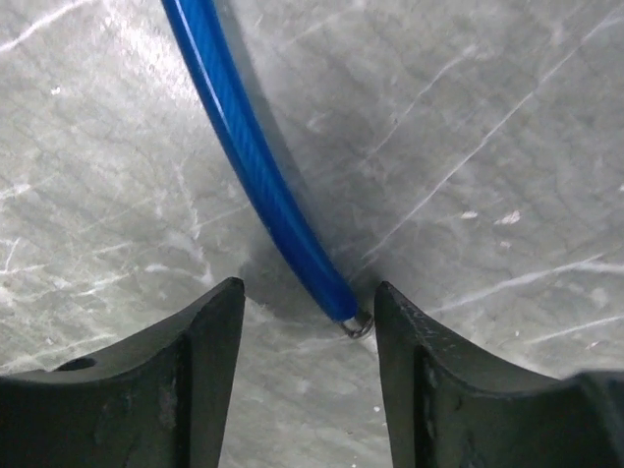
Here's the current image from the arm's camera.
(1) Would the spot at (250, 150) be more than 20 cm from the camera in this shot? Return JSON.
Solution: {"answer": false}
(2) Which is closer to the camera if you compare the spot at (255, 268) and the spot at (189, 114)? Return JSON.
Solution: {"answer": "spot at (189, 114)"}
(3) Distance from the spot at (304, 206) to the spot at (359, 312) (centimetres)? Return JSON.
Solution: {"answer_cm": 4.7}
(4) How far from the camera would you say the spot at (304, 206) is (centimetres)? Return JSON.
Solution: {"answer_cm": 13.7}
(5) what is the distance from camera to the spot at (359, 312) minus the distance to the spot at (291, 78)
(in centimetres) Return JSON.
Solution: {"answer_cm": 3.9}
(6) Please give distance of the spot at (250, 150) from the spot at (189, 114). (in centimetres) Return JSON.
Solution: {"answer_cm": 2.3}
(7) Find the distance between the spot at (286, 133) and the camera. (in centimetres) Return JSON.
Solution: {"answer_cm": 12.6}
